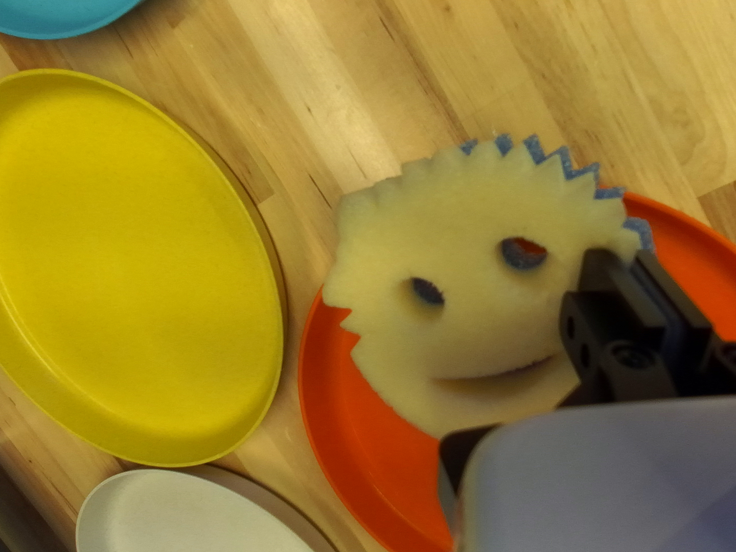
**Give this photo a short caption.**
Gripper with a smiley sponge among colorful plates

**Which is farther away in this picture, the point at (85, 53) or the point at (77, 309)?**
point at (77, 309)

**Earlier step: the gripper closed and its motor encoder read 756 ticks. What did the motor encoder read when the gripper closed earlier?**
756 ticks

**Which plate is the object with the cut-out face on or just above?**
It is on or just above the orange plate.

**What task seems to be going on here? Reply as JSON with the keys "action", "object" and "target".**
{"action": "pick up, place or wipe", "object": "smiley-face sponge", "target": "orange plate"}

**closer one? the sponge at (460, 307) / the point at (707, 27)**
sponge at (460, 307)

